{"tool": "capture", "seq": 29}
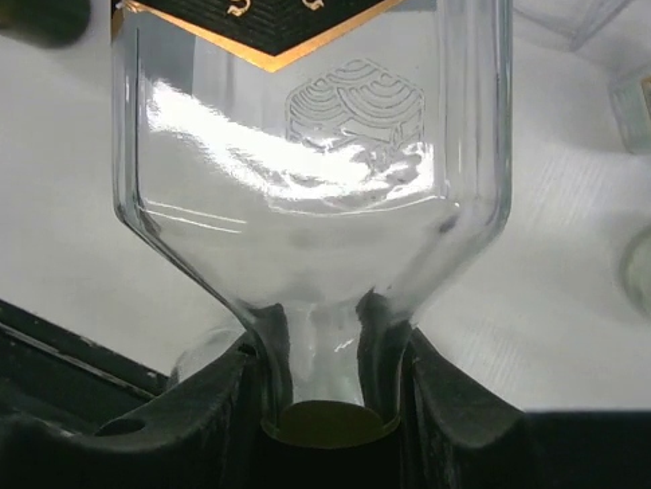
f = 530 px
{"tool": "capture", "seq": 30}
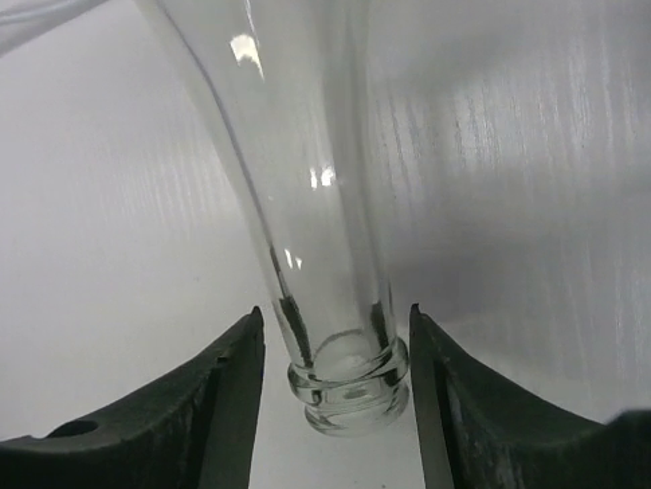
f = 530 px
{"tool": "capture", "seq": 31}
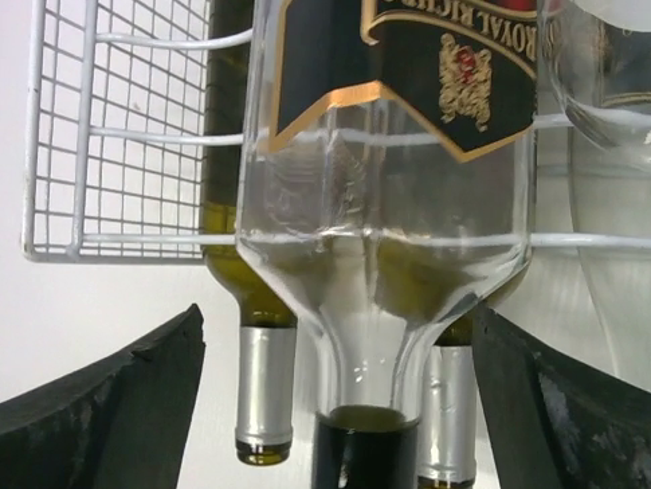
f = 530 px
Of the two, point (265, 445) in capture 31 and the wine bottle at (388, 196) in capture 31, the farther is point (265, 445) in capture 31.
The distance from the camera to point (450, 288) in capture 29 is 17 inches.
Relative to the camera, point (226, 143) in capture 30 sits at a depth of 7 inches.
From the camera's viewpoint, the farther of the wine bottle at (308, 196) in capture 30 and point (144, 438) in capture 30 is the wine bottle at (308, 196) in capture 30.
